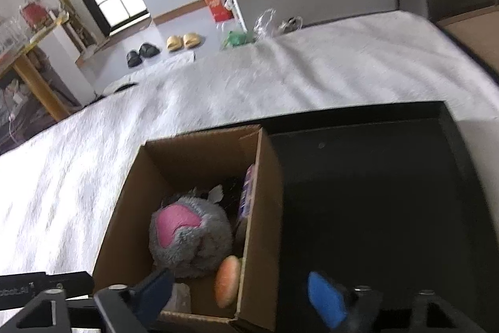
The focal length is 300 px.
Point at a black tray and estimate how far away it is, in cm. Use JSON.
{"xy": [391, 194], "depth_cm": 30.2}
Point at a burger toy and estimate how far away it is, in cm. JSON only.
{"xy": [227, 281], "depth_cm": 24.2}
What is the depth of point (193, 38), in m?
1.668
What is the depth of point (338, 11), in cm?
127.0
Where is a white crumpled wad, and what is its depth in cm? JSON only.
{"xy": [182, 295], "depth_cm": 27.9}
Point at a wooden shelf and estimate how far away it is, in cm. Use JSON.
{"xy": [26, 71], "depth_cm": 87.7}
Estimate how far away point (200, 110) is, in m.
0.517
